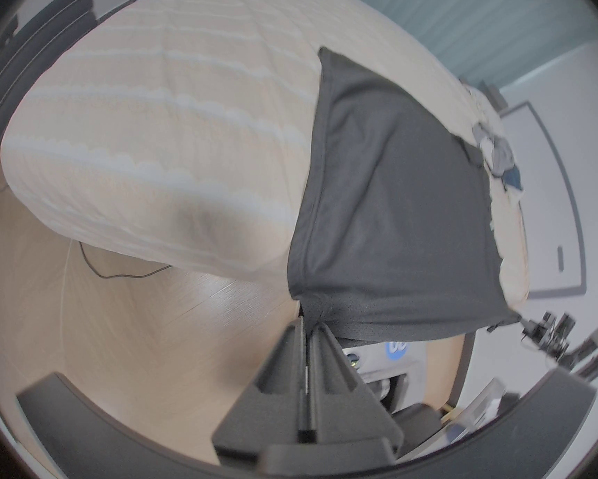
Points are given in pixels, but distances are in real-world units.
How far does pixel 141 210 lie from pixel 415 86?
0.58 meters

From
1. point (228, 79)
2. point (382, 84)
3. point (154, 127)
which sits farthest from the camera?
point (382, 84)

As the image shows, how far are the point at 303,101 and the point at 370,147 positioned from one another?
9.3cm

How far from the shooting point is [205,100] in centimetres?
13.1

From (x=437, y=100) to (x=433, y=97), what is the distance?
20mm

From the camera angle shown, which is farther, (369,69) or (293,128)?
(369,69)

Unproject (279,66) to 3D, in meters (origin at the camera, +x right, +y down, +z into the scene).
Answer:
(-0.027, -0.215, 0.167)

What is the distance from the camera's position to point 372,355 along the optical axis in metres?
0.35

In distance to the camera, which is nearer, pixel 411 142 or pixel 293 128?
pixel 293 128

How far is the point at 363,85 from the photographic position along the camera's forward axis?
202 millimetres

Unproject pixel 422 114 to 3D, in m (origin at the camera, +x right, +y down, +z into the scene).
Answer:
(0.233, -0.237, 0.251)

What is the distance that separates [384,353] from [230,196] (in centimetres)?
45.7

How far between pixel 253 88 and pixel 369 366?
0.53 meters

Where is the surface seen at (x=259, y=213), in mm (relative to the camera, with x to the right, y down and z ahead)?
(-33, -21, 147)

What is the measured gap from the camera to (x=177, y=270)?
471 mm

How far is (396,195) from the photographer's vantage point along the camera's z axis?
0.619ft

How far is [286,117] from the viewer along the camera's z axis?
160 millimetres

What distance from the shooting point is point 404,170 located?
0.664 feet

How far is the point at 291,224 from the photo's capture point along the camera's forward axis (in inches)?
6.04

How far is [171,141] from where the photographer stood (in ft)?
0.39

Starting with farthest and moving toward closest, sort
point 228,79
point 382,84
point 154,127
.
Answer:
point 382,84
point 228,79
point 154,127

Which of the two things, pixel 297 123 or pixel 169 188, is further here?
pixel 297 123

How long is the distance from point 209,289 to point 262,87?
0.51 metres
